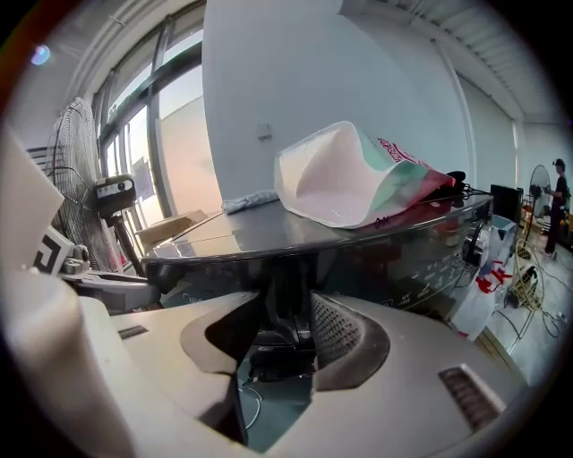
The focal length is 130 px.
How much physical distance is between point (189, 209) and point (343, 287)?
5.346 feet

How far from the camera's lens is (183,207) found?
1.28 meters

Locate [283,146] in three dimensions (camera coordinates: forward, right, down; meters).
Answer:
(0.751, -0.013, -0.484)

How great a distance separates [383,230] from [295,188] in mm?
98

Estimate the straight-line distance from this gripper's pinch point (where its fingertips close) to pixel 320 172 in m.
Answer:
0.10

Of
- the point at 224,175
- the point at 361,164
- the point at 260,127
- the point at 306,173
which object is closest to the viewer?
the point at 361,164

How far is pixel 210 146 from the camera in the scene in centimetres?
76.1

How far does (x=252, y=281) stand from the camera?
0.10 meters

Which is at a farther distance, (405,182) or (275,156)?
(275,156)

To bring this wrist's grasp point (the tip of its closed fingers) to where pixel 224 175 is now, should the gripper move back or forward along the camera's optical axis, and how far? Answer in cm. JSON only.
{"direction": "forward", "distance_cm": 71.7}

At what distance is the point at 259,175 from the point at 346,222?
0.81 metres

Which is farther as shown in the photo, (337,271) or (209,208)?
(209,208)

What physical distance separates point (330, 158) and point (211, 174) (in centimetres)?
135.7

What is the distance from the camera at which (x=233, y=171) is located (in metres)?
0.81

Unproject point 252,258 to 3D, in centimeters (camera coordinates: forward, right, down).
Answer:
(9.4, -2.4, 2.4)

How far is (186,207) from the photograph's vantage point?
1.28m

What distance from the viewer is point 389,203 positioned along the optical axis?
0.09 meters

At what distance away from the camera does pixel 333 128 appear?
8.6 cm

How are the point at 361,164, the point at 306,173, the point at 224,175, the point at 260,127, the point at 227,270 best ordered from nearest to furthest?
the point at 361,164 → the point at 227,270 → the point at 306,173 → the point at 260,127 → the point at 224,175

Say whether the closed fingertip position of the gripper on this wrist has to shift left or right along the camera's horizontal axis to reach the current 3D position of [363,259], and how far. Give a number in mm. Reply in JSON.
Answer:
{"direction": "right", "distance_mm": 64}

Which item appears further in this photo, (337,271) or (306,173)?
(306,173)

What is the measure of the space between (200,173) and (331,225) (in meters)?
1.45

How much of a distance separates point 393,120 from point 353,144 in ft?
3.60

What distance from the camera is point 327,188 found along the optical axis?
0.11m

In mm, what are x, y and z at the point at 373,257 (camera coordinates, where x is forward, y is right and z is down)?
(88, 65, 23)

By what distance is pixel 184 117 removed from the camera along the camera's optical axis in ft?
3.20

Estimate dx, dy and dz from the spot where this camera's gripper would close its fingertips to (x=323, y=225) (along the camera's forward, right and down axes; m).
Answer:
(0.013, 0.042, -0.053)
